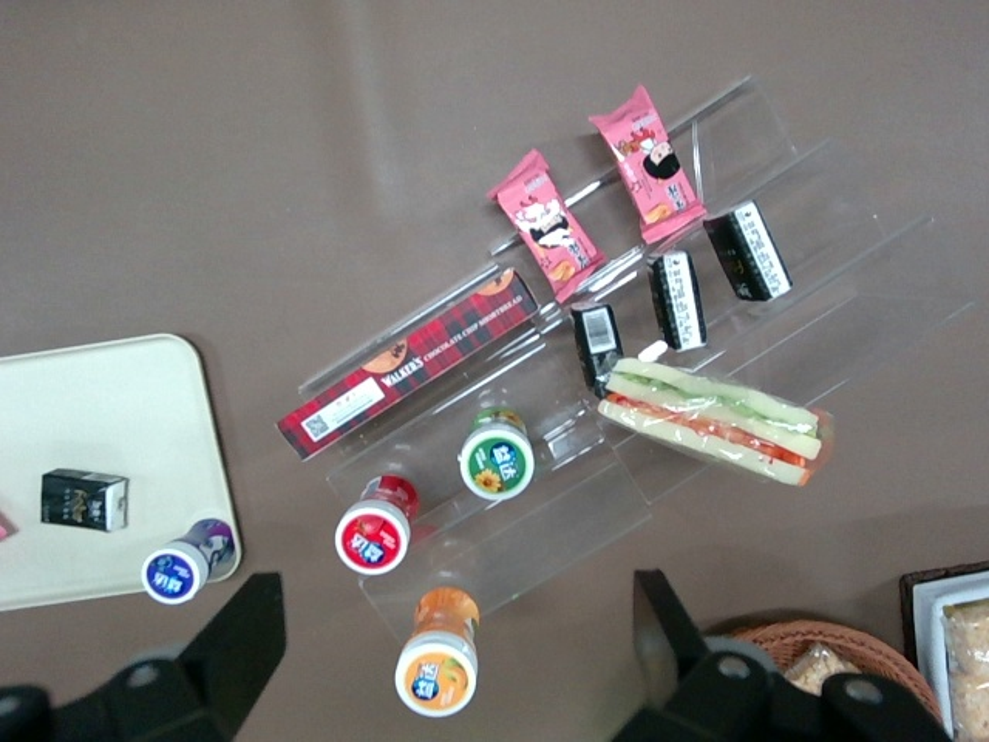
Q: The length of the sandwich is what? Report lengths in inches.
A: 6 inches
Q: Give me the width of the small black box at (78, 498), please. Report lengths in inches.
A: 2 inches
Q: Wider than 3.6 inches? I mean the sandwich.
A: no
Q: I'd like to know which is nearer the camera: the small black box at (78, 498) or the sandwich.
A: the sandwich
